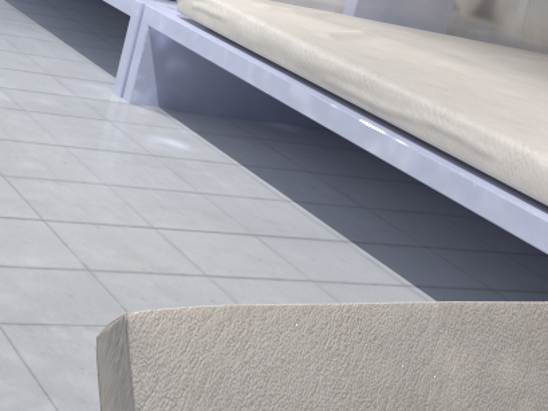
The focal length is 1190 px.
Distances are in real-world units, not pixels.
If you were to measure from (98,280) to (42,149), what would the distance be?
80 centimetres

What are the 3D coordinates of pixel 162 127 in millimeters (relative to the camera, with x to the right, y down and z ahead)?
(-318, -222, 3376)

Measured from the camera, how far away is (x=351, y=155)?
3.68 meters

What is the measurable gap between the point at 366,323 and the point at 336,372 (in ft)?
0.17

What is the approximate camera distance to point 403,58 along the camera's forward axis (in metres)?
3.05

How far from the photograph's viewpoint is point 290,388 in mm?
832

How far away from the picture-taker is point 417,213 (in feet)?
10.5

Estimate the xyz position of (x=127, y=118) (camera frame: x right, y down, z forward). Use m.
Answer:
(-0.42, -0.25, 3.37)

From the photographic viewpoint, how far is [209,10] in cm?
325

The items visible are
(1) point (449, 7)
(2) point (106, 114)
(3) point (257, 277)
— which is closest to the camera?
(3) point (257, 277)

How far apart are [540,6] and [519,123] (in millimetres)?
2000

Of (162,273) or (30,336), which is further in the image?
(162,273)

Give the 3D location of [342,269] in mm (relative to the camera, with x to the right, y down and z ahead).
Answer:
(145, 136, 2566)

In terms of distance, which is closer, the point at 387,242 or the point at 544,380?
the point at 544,380

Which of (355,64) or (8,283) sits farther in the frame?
(355,64)

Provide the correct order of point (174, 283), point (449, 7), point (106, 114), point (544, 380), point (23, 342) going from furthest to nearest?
point (449, 7)
point (106, 114)
point (174, 283)
point (23, 342)
point (544, 380)

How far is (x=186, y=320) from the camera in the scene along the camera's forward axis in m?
0.81

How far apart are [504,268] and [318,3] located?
1302mm

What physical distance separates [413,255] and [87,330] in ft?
3.62

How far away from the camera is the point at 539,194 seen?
2.21 m

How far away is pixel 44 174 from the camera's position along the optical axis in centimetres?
265

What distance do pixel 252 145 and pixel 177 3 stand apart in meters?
0.59

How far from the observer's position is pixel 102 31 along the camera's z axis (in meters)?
4.68
